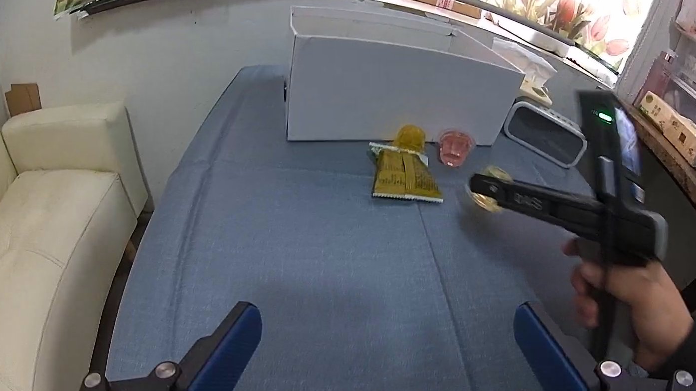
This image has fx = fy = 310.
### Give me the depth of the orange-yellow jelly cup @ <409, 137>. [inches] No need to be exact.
13

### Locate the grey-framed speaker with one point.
<545, 137>

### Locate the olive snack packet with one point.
<404, 175>

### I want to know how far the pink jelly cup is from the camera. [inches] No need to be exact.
14

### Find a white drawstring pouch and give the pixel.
Not found

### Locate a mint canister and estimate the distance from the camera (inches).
Not visible

